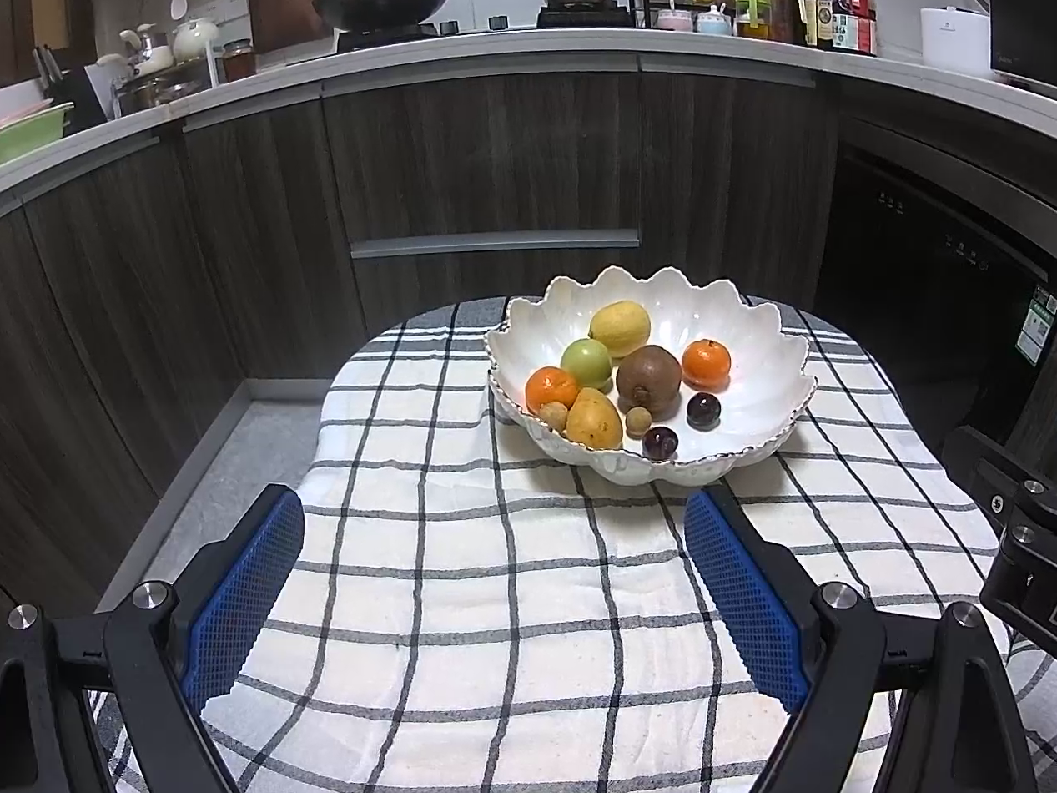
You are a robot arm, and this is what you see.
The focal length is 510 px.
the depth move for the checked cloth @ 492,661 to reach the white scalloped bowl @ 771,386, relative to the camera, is farther
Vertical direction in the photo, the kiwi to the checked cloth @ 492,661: down.
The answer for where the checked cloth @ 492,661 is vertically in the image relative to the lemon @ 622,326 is down.
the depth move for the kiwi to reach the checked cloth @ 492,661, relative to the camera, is closer
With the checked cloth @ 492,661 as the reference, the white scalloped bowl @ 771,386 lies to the right in the picture.
